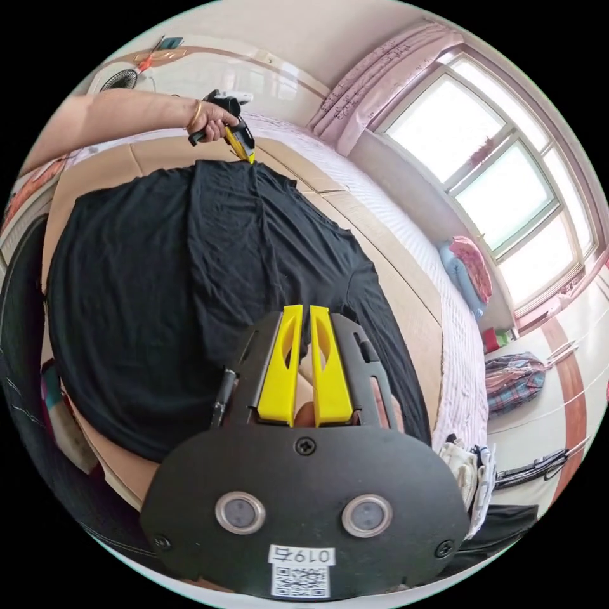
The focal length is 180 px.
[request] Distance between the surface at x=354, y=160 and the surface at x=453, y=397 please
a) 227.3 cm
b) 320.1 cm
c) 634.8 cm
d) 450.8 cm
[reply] a
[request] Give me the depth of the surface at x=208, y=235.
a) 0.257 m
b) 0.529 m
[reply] a
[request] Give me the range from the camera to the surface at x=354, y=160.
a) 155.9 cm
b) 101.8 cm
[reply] a
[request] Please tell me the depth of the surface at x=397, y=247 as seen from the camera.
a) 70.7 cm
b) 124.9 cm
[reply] a
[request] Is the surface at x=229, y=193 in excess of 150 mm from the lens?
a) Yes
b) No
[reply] a
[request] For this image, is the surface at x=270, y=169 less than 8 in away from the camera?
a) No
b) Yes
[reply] a
